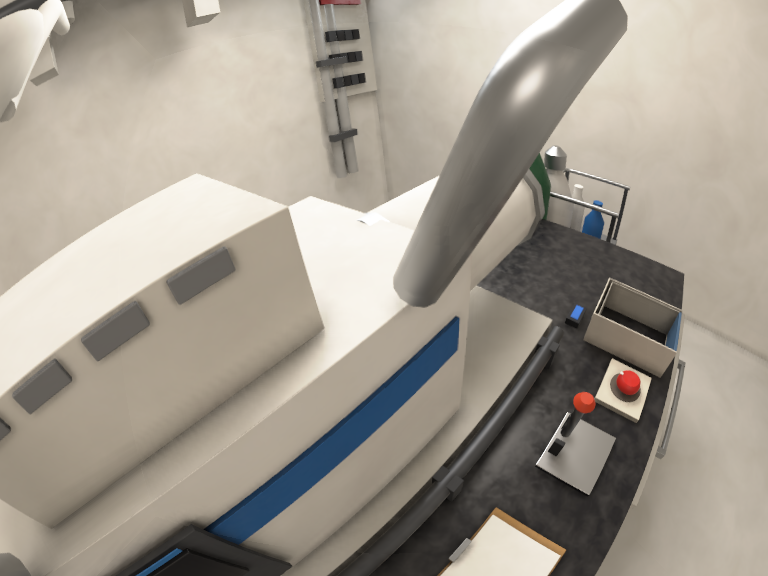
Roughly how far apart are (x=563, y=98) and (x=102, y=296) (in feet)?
1.259

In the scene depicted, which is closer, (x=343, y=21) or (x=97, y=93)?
(x=97, y=93)

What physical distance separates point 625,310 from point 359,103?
2.948 metres

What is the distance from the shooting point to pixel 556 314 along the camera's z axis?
3.487 feet

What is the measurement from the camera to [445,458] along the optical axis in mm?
665

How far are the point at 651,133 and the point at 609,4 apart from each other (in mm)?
2218

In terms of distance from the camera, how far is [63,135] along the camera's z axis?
4.294 ft

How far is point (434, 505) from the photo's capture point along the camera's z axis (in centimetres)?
58.9

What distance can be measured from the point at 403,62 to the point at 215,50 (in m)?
1.646

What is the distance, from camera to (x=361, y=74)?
268.9 centimetres

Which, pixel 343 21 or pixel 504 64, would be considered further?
pixel 343 21

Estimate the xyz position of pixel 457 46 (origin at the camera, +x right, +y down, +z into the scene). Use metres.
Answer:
(0.589, -1.934, 2.186)

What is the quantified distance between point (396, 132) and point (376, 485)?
10.640ft

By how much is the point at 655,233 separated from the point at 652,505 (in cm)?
179.5

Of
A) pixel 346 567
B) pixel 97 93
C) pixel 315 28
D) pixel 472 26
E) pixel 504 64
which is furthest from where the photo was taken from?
pixel 315 28

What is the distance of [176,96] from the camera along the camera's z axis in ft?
5.897

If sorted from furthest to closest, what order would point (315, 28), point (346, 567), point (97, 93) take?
point (315, 28)
point (97, 93)
point (346, 567)

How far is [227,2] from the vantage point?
5.506ft

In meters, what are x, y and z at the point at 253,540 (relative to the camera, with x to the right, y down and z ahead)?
(-0.188, 0.364, 0.368)

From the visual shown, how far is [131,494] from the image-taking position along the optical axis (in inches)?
9.03

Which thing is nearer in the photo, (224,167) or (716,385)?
(716,385)

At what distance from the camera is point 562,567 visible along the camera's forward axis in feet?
1.547

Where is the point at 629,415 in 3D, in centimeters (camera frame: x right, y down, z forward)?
(66.6, 34.6, 70.3)
